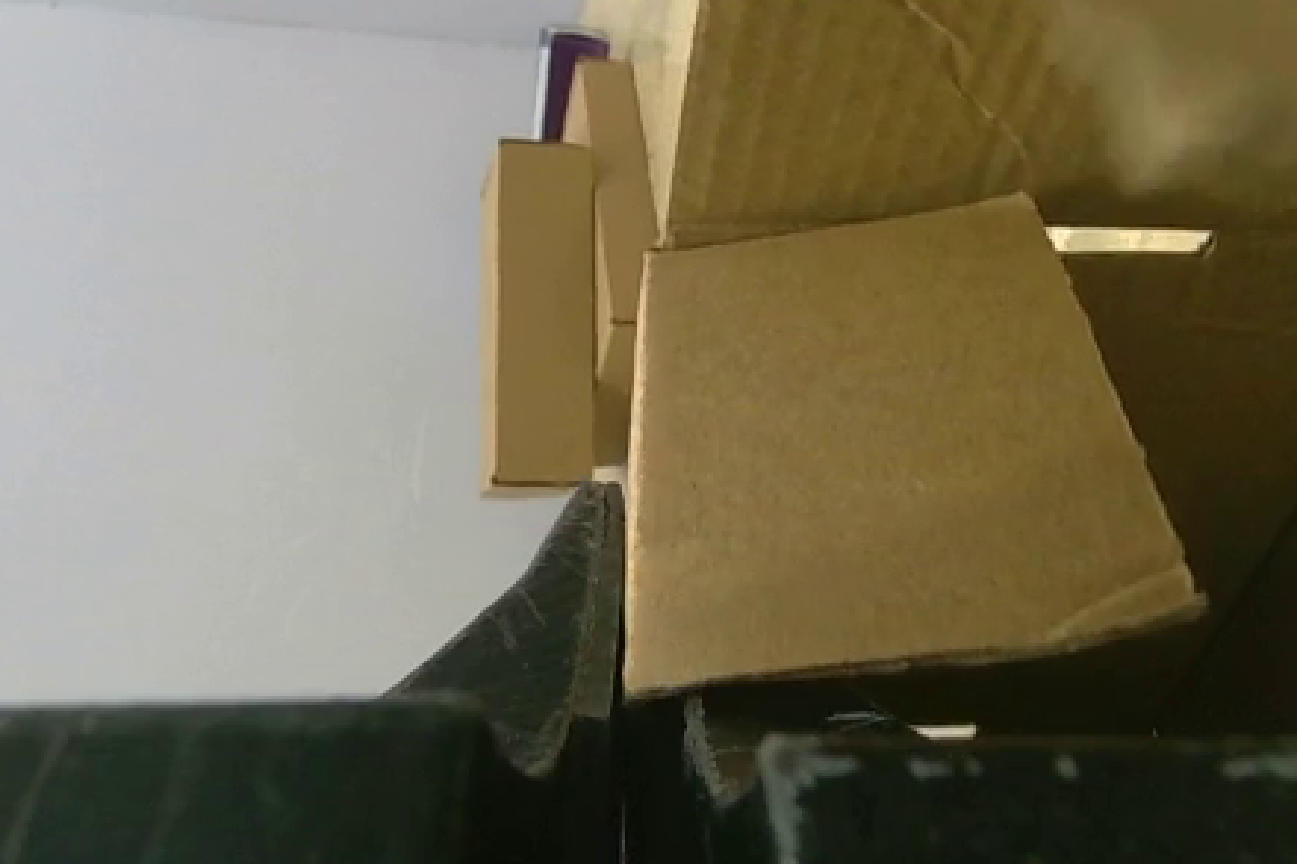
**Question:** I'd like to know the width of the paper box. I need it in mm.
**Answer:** 40 mm

